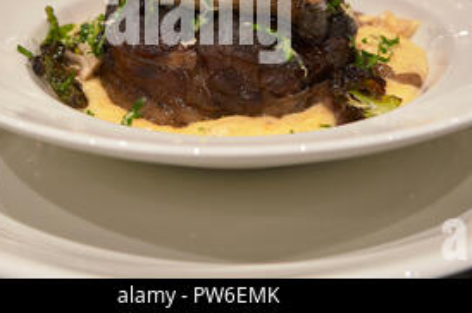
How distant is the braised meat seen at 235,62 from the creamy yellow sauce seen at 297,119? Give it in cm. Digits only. 3.2
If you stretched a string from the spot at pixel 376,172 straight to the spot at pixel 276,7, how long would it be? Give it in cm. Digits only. 7.5
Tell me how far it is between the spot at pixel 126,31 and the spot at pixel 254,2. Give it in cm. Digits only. 5.3
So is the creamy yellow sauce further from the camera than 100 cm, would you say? no
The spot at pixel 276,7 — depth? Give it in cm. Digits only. 50.0
